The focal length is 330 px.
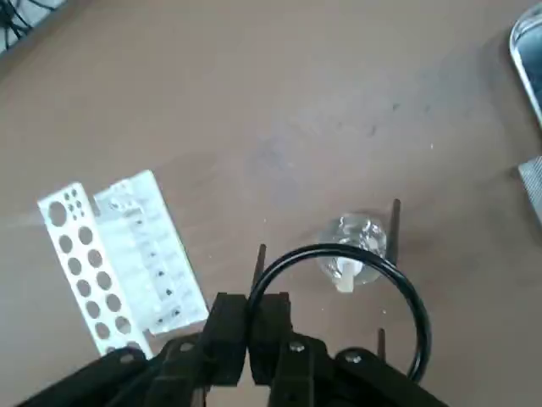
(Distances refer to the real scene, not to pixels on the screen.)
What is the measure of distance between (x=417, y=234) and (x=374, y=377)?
313 mm

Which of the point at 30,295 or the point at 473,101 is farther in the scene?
the point at 30,295

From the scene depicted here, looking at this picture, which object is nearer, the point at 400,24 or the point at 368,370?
the point at 368,370

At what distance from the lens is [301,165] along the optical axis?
1.288ft

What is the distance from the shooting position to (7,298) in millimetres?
564

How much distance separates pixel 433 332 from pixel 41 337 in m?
0.614

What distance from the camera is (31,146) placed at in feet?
1.644

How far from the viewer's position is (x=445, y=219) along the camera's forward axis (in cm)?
35.8

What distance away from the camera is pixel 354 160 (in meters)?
0.375

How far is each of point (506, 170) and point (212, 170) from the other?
0.331 metres

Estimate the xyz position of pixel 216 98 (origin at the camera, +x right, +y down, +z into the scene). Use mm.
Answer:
(-72, -135, 409)

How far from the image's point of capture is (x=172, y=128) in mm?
432

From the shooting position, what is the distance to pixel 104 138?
46.3cm

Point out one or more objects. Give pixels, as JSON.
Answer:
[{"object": "ring stand", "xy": [354, 231]}]

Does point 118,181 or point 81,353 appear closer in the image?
point 118,181

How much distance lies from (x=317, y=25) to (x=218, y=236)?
28.0 centimetres

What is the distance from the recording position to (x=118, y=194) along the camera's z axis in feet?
1.492

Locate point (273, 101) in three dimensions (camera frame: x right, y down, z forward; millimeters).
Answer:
(0, -126, 390)
